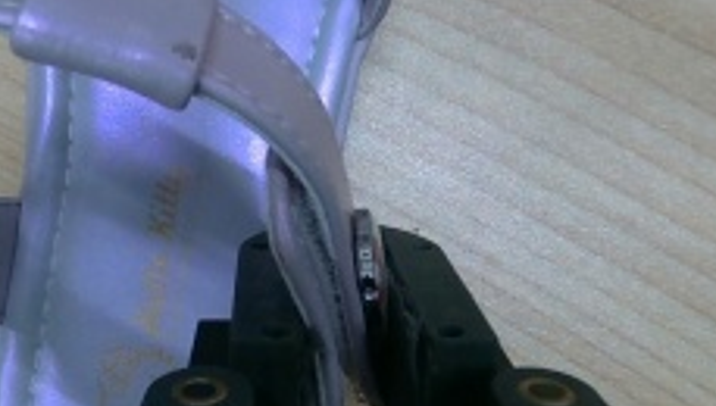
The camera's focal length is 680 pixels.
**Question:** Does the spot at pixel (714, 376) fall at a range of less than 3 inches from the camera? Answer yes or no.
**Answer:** No

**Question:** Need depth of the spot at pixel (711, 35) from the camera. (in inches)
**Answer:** Approx. 5.5 inches

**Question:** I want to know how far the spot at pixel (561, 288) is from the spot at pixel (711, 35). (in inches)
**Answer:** Approx. 2.2 inches

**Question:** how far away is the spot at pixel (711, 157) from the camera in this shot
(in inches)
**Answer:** Approx. 5.4 inches

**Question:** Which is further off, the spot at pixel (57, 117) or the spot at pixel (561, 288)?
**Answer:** The spot at pixel (561, 288)

